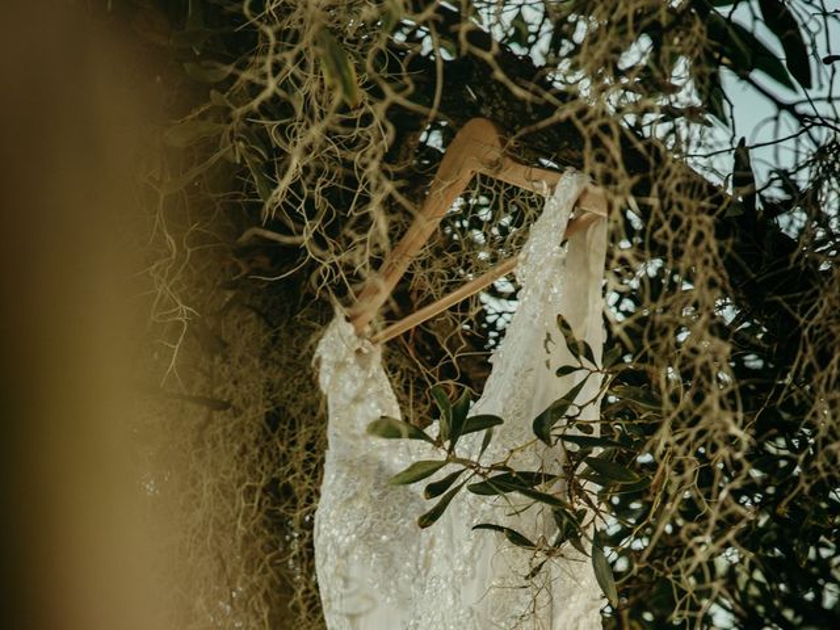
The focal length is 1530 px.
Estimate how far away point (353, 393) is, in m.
1.890
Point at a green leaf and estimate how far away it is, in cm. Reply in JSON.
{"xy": [517, 486], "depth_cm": 151.7}
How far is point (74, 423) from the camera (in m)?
1.152
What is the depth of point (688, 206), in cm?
167.3
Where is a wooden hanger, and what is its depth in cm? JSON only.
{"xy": [440, 200], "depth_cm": 168.3}
